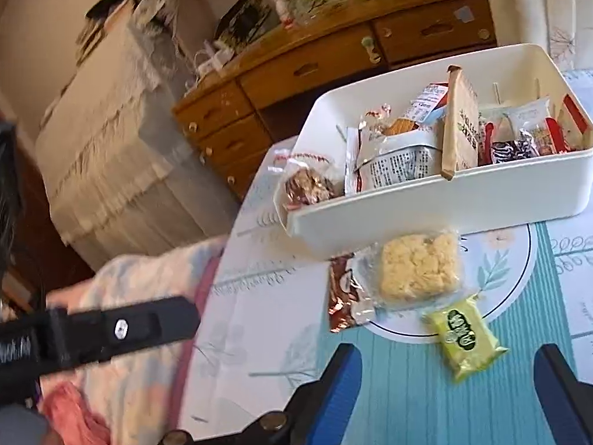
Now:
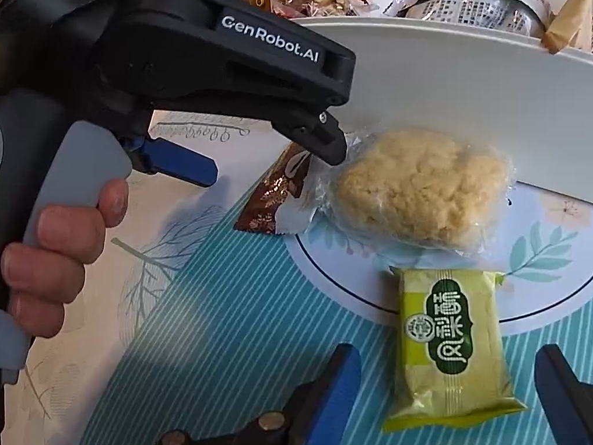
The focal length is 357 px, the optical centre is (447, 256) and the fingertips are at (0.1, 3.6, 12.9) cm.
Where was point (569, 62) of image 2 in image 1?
[462, 178]
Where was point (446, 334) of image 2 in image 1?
[461, 334]
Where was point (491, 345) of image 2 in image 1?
[483, 330]
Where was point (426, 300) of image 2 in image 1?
[447, 323]
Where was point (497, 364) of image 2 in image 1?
[488, 337]
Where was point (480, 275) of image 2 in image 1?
[465, 301]
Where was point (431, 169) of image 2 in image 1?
[420, 261]
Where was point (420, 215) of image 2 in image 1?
[430, 286]
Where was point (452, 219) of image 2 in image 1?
[445, 280]
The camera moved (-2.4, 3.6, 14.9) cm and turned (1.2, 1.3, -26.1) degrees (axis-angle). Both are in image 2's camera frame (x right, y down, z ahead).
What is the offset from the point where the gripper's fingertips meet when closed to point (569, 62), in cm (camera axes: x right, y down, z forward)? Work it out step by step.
In image 1: (462, 178)
Lens distortion: too large to triangulate
Estimated depth ≈ 13.0 cm
Right of the camera ≈ 5.2 cm
Down from the camera ≈ -8.3 cm
Offset = (right, down, depth) - fingertips = (5.2, -8.3, 13.0) - (0.1, 3.6, 12.9) = (5.1, -11.9, 0.1) cm
Between the fingers? no
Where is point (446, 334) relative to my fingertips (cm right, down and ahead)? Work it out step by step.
In image 1: (461, 334)
Lens distortion: small
Corrected for the turn = (461, 334) rotated by (-1.2, -1.3, 26.1) degrees = (416, 338)
Disparity in x = 416 - 446 = -30 px
Pixels from centre = 416 - 447 = -31 px
Depth = (focal length · move right - pixels from centre · move ahead) / disparity = (357 · (-2.4) - (-31) · 14.9) / (-30) = (-856.8 - (-461.9)) / (-30) = -394.9 / (-30) = 13.2 cm
Right of the camera = (x - centre x) · depth / focal length = (446 - 447) · 13.2 / 357 = 0.0 cm
Down from the camera = (y - centre y) · depth / focal length = (334 - 256) · 13.2 / 357 = 2.9 cm
Offset = (right, down, depth) - fingertips = (0.0, 2.9, 13.2) - (0.1, 3.6, 12.9) = (-0.1, -0.7, 0.3) cm
Between the fingers? yes
